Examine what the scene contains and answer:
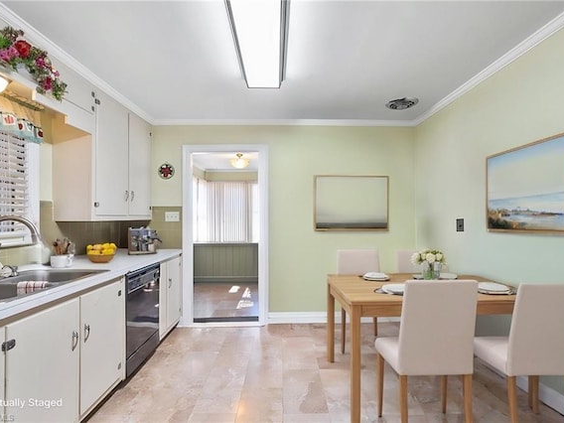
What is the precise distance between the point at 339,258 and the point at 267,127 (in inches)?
71.9

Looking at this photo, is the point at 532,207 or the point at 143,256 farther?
the point at 143,256

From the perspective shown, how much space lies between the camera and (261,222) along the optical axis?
3.84 m

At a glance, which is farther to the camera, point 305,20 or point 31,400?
point 305,20

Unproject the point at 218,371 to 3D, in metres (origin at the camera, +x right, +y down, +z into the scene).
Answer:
(-0.52, 1.34, 2.65)

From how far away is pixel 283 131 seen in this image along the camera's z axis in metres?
3.89

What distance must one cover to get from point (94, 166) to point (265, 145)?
187cm

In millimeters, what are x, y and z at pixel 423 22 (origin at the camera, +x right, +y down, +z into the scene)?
(867, -1158, 1920)

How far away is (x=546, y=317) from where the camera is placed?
5.60 feet

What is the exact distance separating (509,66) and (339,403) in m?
2.76

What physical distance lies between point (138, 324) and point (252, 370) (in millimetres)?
1027

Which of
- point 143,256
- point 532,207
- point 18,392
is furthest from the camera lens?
point 143,256

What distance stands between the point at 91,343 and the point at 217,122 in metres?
2.72

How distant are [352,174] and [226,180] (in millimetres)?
3320

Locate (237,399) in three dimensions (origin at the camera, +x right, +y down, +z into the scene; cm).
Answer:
(-31, 133, 224)

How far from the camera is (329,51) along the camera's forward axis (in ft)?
7.44

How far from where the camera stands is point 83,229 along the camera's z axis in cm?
311

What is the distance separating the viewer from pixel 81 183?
263 cm

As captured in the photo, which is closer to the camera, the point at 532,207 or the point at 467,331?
the point at 467,331

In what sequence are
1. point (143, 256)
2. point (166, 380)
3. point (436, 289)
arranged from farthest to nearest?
point (143, 256) > point (166, 380) > point (436, 289)

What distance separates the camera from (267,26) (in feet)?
6.03

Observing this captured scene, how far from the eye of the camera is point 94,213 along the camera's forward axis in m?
2.66

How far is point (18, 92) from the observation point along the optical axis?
205cm
